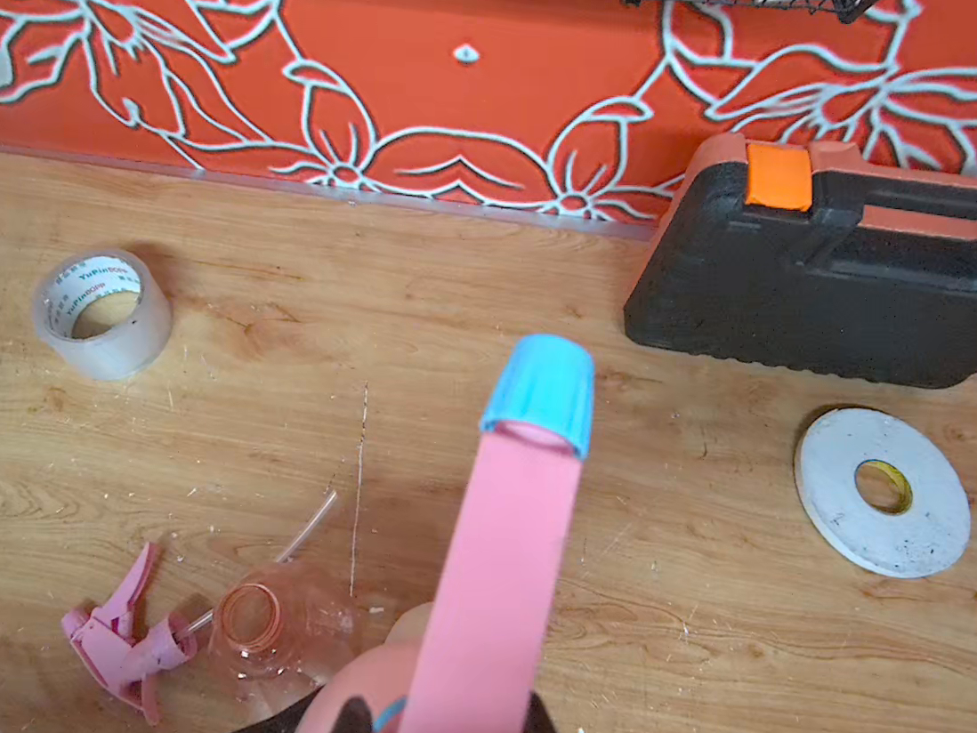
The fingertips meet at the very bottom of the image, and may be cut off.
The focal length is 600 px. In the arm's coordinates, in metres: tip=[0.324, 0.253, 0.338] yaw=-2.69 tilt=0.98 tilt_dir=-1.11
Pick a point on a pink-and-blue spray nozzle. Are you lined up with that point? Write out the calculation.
Pink-and-blue spray nozzle: at (496, 571)
Where the gripper would land, going straight down: (448, 728)
Error right in the picture: about 0.007 m
Error up in the picture: about 0.016 m
Picture right, in the arm's axes = (cos(yaw), sin(yaw)) = (cos(-2.69), sin(-2.69)) = (-0.900, -0.436)
Picture up, in the arm's axes = (-sin(yaw), cos(yaw)) = (0.436, -0.900)
Move = error right * picture right + error up * picture up = 0.007 * (-0.900, -0.436) + 0.016 * (0.436, -0.900) = (0.001, -0.017) m
Target = tip + move = (0.324, 0.253) + (0.001, -0.017) = (0.325, 0.236) m
Distance to move = sqrt(0.001^2 + (-0.017)^2) = 0.017 m
Lined up (within 0.02 m)? 0.017 < 0.02, so yes
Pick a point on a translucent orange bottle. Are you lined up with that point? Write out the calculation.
Translucent orange bottle: at (285, 625)
Where the gripper would land, going straight down: (448, 728)
Error right in the picture: about -0.085 m
Error up in the picture: about 0.049 m
Picture right, in the arm's axes = (cos(yaw), sin(yaw)) = (cos(-2.69), sin(-2.69)) = (-0.900, -0.436)
Picture up, in the arm's axes = (-sin(yaw), cos(yaw)) = (0.436, -0.900)
Move = error right * picture right + error up * picture up = -0.085 * (-0.900, -0.436) + 0.049 * (0.436, -0.900) = (0.098, -0.007) m
Target = tip + move = (0.324, 0.253) + (0.098, -0.007) = (0.422, 0.246) m
Distance to move = sqrt(0.098^2 + (-0.007)^2) = 0.098 m
Lined up (within 0.02 m)? 0.098 >= 0.02, so no
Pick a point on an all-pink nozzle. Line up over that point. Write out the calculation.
All-pink nozzle: at (127, 648)
Where the gripper would land, going straight down: (448, 728)
Error right in the picture: about -0.211 m
Error up in the picture: about 0.050 m
Picture right, in the arm's axes = (cos(yaw), sin(yaw)) = (cos(-2.69), sin(-2.69)) = (-0.900, -0.436)
Picture up, in the arm's axes = (-sin(yaw), cos(yaw)) = (0.436, -0.900)
Move = error right * picture right + error up * picture up = -0.211 * (-0.900, -0.436) + 0.050 * (0.436, -0.900) = (0.212, 0.047) m
Target = tip + move = (0.324, 0.253) + (0.212, 0.047) = (0.536, 0.300) m
Distance to move = sqrt(0.212^2 + 0.047^2) = 0.217 m
Lined up already (within 0.02 m)? 0.217 >= 0.02, so no
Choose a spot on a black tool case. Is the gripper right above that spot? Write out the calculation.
Black tool case: at (893, 283)
Where the gripper would land, going straight down: (448, 728)
Error right in the picture: about 0.277 m
Error up in the picture: about 0.239 m
Picture right, in the arm's axes = (cos(yaw), sin(yaw)) = (cos(-2.69), sin(-2.69)) = (-0.900, -0.436)
Picture up, in the arm's axes = (-sin(yaw), cos(yaw)) = (0.436, -0.900)
Move = error right * picture right + error up * picture up = 0.277 * (-0.900, -0.436) + 0.239 * (0.436, -0.900) = (-0.145, -0.336) m
Target = tip + move = (0.324, 0.253) + (-0.145, -0.336) = (0.179, -0.083) m
Distance to move = sqrt((-0.145)^2 + (-0.336)^2) = 0.366 m
Lined up (within 0.02 m)? 0.366 >= 0.02, so no
